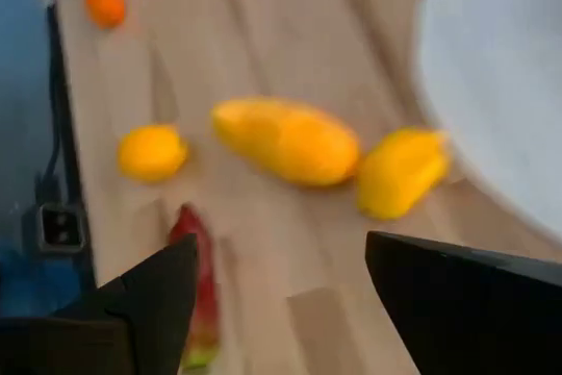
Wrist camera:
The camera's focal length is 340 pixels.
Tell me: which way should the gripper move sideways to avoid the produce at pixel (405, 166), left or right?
left
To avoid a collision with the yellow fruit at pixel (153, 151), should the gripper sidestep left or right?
right
